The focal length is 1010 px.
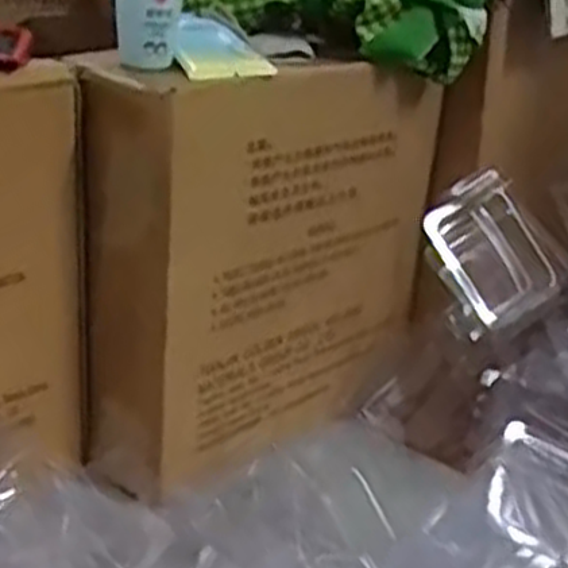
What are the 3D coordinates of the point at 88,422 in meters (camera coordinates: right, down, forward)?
(-0.131, 0.093, 0.671)

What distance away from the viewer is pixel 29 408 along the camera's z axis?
63.2 centimetres

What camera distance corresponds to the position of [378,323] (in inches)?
31.60

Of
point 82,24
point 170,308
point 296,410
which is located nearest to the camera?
point 170,308

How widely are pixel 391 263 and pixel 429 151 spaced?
0.296ft

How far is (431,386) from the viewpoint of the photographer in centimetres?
74.7

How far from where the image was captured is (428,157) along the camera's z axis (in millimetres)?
783

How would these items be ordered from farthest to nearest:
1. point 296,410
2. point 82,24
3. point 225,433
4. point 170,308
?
point 82,24, point 296,410, point 225,433, point 170,308

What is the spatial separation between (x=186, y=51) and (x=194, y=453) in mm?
260

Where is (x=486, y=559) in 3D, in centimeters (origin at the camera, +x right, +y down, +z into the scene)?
(11.5, 15.7, 58.0)

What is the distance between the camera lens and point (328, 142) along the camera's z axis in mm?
681

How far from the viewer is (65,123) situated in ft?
1.951

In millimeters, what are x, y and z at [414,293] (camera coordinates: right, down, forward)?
(105, 8, 823)

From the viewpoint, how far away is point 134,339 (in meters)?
0.646

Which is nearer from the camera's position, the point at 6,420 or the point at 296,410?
the point at 6,420

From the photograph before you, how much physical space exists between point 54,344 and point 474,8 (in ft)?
1.173

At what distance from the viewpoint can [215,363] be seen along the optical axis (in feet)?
2.161

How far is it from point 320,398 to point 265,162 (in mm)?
216

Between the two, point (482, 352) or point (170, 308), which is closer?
point (170, 308)

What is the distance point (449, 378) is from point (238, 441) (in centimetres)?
16.5

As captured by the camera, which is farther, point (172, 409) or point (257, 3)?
point (257, 3)

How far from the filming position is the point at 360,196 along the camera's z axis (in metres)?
0.739

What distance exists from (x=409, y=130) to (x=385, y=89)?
0.052 meters
